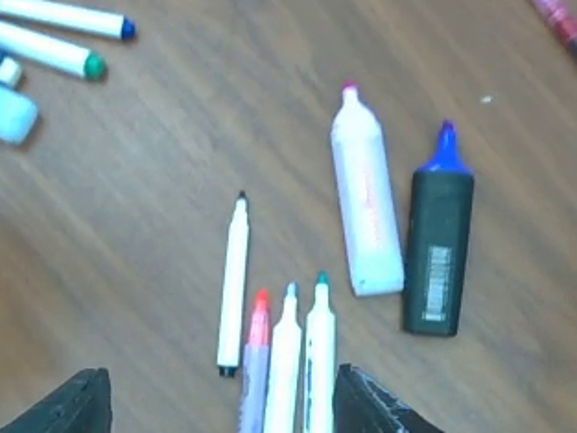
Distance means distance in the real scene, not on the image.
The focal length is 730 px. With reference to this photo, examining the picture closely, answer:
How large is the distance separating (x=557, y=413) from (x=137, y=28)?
0.273m

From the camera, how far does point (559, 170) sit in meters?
0.354

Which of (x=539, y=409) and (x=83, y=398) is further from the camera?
(x=539, y=409)

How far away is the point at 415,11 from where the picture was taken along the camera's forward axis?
14.83 inches

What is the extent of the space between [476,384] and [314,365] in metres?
0.073

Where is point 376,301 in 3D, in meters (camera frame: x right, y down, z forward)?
(0.040, 0.040, 0.336)

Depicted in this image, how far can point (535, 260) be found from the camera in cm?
34.1

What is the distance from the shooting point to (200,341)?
0.331 m

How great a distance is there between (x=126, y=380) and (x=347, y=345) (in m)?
0.103

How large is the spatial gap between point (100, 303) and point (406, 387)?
147mm

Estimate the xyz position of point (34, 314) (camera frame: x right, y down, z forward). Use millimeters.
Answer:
(-121, 46, 334)

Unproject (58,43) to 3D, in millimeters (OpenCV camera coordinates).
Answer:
(-115, -86, 363)

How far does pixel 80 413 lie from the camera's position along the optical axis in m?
0.112

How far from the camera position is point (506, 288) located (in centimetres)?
33.8

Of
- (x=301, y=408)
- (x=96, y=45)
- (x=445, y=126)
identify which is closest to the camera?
(x=301, y=408)

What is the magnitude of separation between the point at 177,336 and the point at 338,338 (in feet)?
0.243

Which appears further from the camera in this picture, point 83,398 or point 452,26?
point 452,26

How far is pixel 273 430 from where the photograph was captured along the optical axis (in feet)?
1.016

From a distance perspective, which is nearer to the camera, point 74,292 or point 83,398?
point 83,398

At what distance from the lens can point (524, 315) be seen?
334 millimetres

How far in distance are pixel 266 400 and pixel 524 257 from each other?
13.6 centimetres

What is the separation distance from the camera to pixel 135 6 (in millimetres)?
378

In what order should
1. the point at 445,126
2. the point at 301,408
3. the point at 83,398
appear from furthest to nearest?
the point at 445,126 > the point at 301,408 > the point at 83,398
